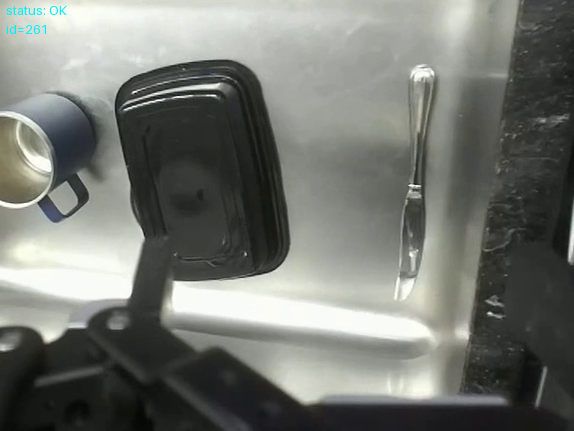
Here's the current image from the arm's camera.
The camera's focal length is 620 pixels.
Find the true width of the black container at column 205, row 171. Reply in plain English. Looks like 144 mm.
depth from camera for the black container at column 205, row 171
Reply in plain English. Its depth is about 578 mm.
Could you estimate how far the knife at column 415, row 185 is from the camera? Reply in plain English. Close to 576 mm.
